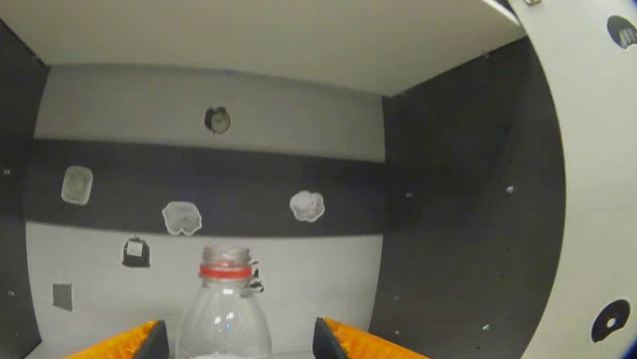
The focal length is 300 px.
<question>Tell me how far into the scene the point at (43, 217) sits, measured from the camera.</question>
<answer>~22.9 cm</answer>
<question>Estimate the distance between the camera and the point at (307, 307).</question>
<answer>~37.1 cm</answer>
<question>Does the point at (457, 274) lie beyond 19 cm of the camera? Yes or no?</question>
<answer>yes</answer>
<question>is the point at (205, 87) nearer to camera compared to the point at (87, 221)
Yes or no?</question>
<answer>no</answer>
